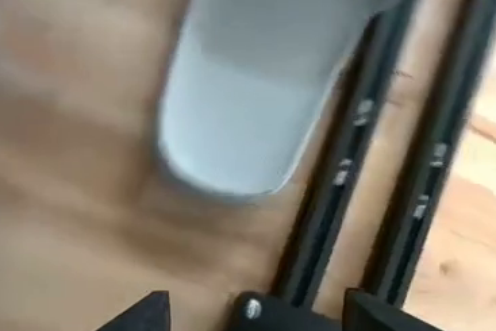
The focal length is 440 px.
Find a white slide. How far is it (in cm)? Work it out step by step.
Pixel: (253, 97)
Edge pixels: (186, 16), (324, 103)
Size in pixels = √((324 − 186)² + (103 − 16)²) = 163 px
True size ≈ 8.6 cm
Depth = focal length × true size / size in pixels = 440 × 8.6 / 163 = 23.2 cm
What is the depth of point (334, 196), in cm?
26.0
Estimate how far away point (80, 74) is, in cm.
22.9
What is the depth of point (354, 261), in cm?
27.3
